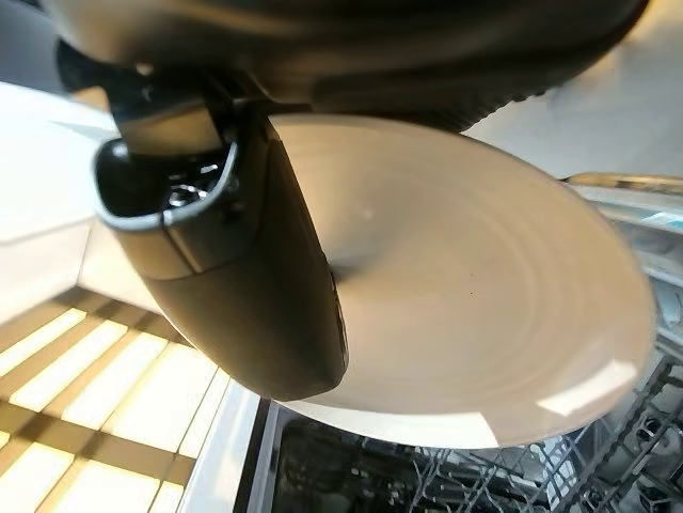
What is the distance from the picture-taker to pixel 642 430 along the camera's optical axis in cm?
27.5

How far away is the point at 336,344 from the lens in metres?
0.09

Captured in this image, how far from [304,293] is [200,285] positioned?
0.02 meters

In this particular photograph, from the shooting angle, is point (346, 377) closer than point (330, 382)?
No

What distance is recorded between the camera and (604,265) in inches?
3.94

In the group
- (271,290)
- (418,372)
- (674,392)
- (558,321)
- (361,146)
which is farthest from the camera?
(674,392)

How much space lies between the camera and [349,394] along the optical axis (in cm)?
19.9

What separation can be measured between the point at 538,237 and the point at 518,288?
27 millimetres

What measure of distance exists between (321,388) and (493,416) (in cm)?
11.9

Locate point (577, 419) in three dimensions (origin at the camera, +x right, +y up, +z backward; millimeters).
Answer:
(102, -66, -139)

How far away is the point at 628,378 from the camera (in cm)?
11.7

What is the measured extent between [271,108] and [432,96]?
3.4cm

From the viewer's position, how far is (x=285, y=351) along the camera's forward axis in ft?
0.25

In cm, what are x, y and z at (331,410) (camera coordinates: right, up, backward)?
(-0.6, -9.6, -21.5)

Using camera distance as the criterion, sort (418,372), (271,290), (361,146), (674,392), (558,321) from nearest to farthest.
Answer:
(271,290) < (361,146) < (558,321) < (418,372) < (674,392)

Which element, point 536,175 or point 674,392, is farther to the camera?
point 674,392

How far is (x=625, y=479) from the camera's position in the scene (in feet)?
0.91

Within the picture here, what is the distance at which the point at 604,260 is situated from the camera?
99mm

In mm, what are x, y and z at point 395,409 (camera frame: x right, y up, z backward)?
(33, -86, -195)

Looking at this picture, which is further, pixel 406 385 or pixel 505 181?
pixel 406 385

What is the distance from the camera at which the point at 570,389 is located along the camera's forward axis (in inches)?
5.27

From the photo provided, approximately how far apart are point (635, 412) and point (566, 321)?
0.26 metres
